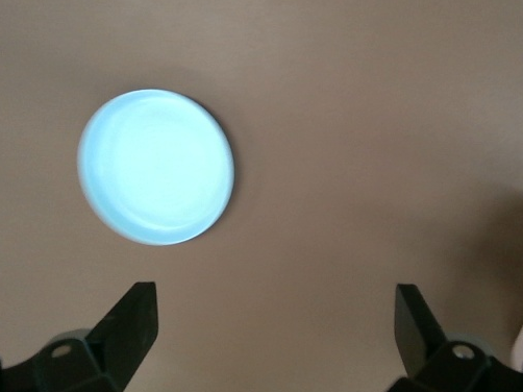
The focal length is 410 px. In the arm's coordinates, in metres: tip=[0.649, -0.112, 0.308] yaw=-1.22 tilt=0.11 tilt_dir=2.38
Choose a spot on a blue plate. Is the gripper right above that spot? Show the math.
Blue plate: at (155, 158)
Spot straight below the gripper: (319, 170)
Offset right in the picture ~ -0.195 m
Offset up in the picture ~ 0.015 m
Picture right, in the arm's axes = (cos(yaw), sin(yaw)) = (cos(-1.22), sin(-1.22)) = (0.344, -0.939)
Picture up, in the arm's axes = (-sin(yaw), cos(yaw)) = (0.939, 0.344)
Move = offset right * picture right + offset up * picture up = -0.195 * (0.344, -0.939) + 0.015 * (0.939, 0.344) = (-0.053, 0.188) m
Target = tip + move = (0.649, -0.112) + (-0.053, 0.188) = (0.596, 0.076) m
Length of the move = sqrt((-0.053)**2 + 0.188**2) = 0.195 m
Lined up (within 0.02 m)? 0.195 >= 0.02, so no
